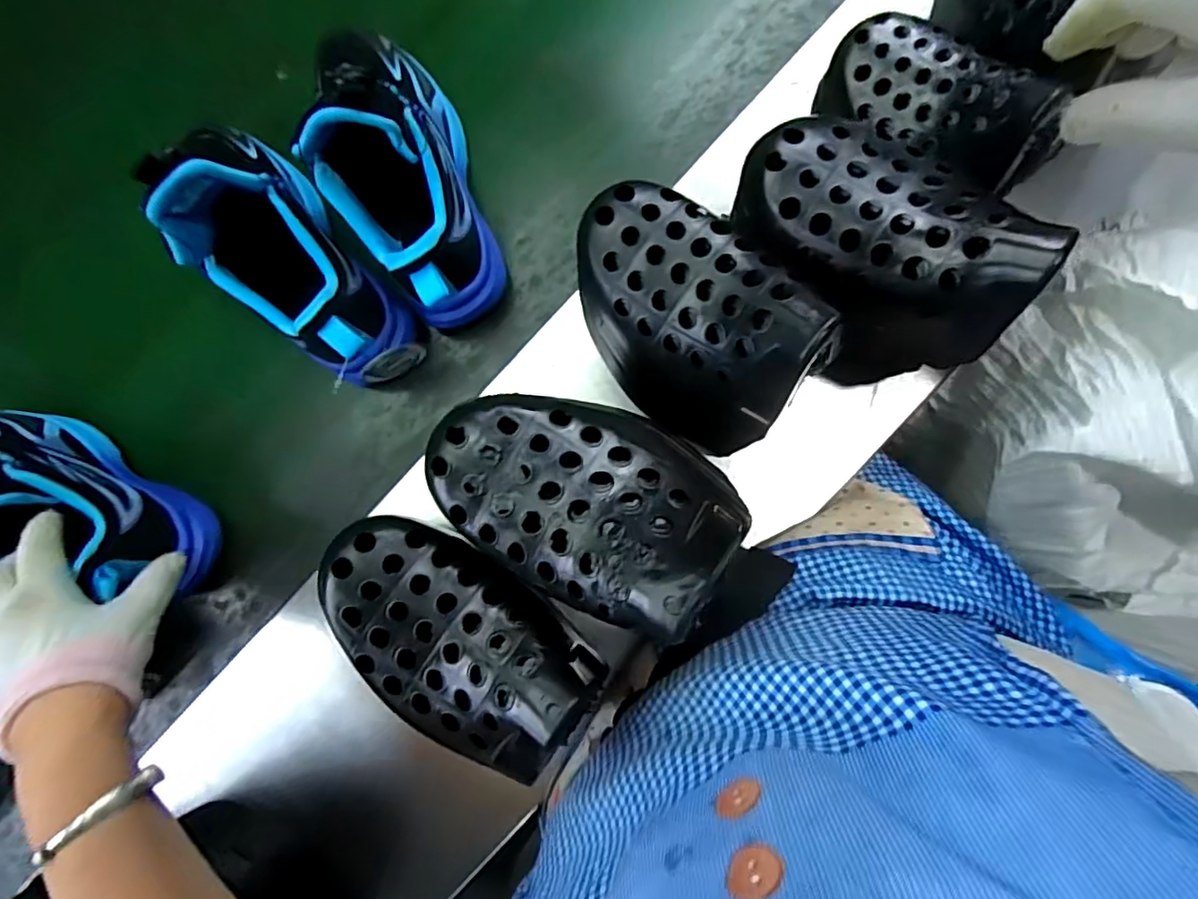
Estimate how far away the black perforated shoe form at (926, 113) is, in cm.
35.1
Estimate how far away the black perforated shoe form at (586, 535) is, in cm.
24.9
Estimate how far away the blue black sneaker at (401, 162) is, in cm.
39.3
